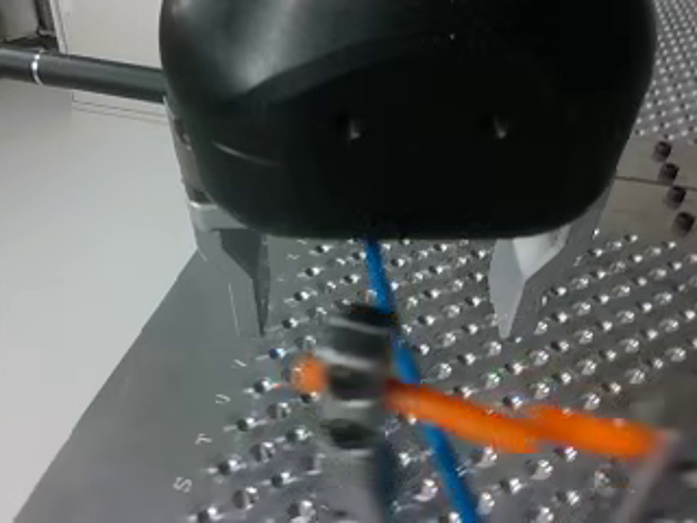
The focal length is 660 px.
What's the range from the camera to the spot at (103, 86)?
0.582 m
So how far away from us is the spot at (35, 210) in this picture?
1.558 m
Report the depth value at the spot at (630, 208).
0.396 m
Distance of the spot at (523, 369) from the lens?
0.286 m
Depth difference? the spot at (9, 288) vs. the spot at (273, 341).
1.053 m
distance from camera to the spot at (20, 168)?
1.696 m
